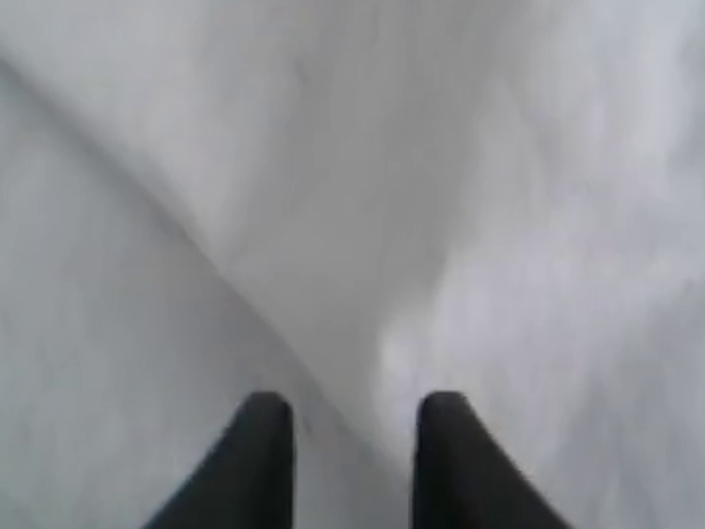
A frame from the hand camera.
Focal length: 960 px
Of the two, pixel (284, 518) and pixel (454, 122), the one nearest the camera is pixel (284, 518).
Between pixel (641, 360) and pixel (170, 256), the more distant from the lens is pixel (170, 256).
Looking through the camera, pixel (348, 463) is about 9.5in away.
